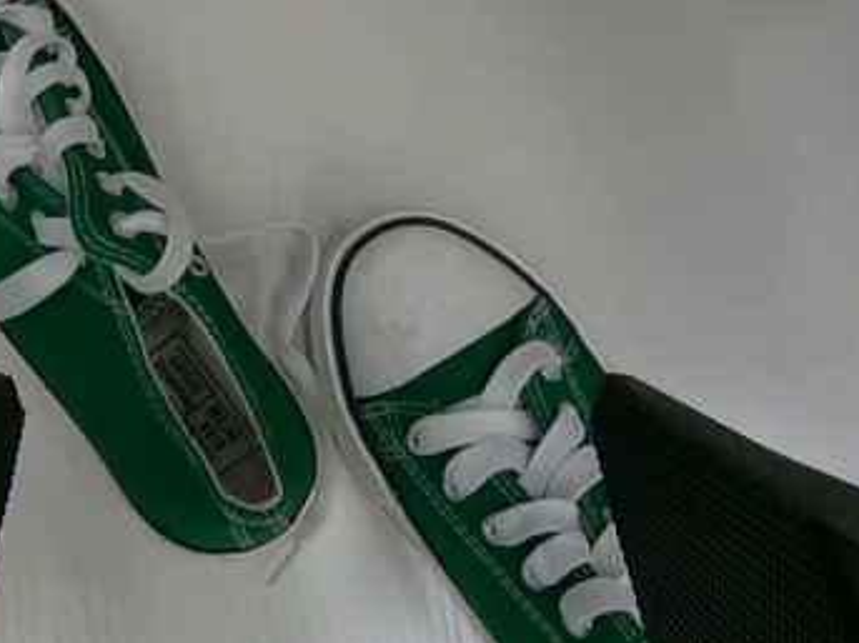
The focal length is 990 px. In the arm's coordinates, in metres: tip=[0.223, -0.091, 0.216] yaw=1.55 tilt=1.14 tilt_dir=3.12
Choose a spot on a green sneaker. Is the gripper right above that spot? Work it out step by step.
Green sneaker: at (11, 148)
Going straight down, the gripper lands at: (310, 477)
Offset right in the picture ≈ -0.092 m
Offset up in the picture ≈ 0.097 m
Picture right, in the arm's axes = (cos(yaw), sin(yaw)) = (cos(1.55), sin(1.55)) = (0.021, 1.000)
Picture up, in the arm's axes = (-sin(yaw), cos(yaw)) = (-1.000, 0.021)
Move = offset right × picture right + offset up × picture up = -0.092 × (0.021, 1.000) + 0.097 × (-1.000, 0.021) = (-0.099, -0.090) m
Target = tip + move = (0.223, -0.091) + (-0.099, -0.090) = (0.124, -0.181) m
Length of the move = √((-0.099)² + (-0.090)²) = 0.134 m
Lined up (within 0.02 m)? 0.134 ≥ 0.02, so no
